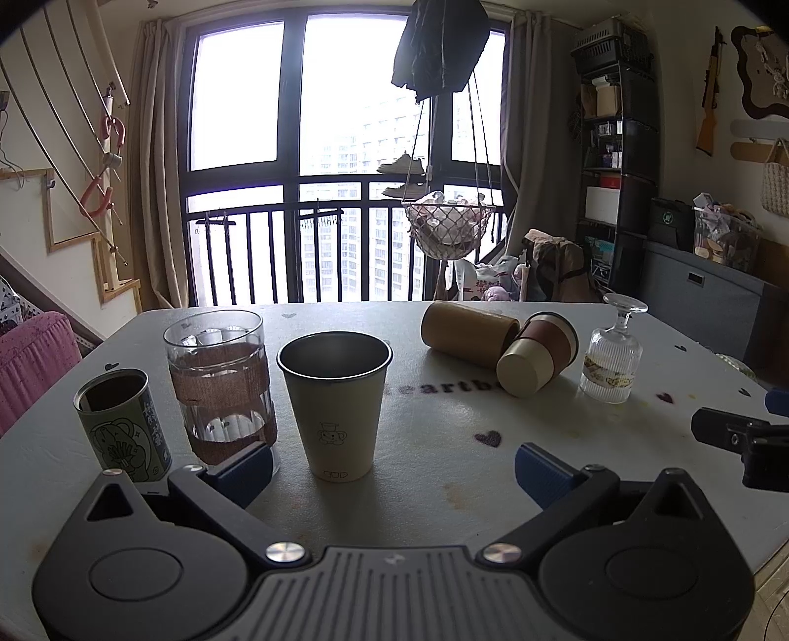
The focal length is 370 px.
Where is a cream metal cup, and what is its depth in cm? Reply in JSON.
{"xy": [338, 404], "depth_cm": 23.6}
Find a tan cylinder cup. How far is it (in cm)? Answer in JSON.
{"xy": [469, 333], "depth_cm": 44.5}
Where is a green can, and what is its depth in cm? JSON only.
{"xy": [121, 423], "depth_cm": 21.8}
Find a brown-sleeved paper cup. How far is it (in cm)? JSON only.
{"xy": [537, 355], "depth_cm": 37.9}
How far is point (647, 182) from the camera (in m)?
1.305
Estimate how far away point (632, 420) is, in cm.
35.3
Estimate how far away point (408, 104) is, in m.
1.700
